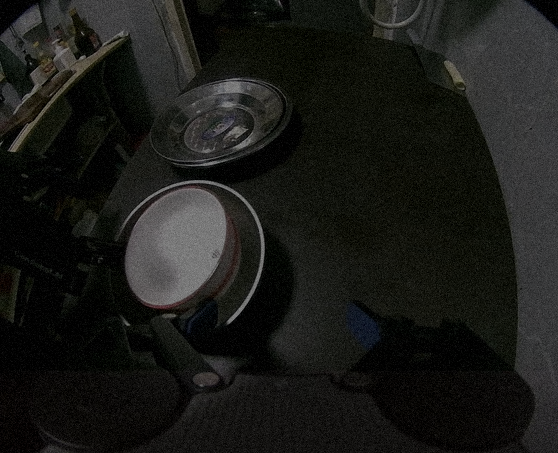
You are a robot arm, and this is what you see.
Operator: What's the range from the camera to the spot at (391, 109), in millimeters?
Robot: 303 millimeters.
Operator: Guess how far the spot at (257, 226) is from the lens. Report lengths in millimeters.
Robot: 168 millimeters.
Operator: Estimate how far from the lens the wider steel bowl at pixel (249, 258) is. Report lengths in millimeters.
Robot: 165 millimeters.
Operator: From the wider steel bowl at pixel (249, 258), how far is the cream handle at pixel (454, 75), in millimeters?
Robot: 488 millimeters.
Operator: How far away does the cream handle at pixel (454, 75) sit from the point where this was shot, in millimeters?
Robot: 328 millimeters.
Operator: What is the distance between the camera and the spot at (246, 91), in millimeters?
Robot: 294 millimeters.
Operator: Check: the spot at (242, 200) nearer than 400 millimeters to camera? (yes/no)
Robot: Yes.
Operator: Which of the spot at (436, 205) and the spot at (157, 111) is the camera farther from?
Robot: The spot at (157, 111).
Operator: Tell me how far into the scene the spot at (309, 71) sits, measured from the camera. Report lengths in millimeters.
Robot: 350 millimeters.
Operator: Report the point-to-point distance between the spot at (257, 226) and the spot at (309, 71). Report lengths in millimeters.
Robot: 324 millimeters.
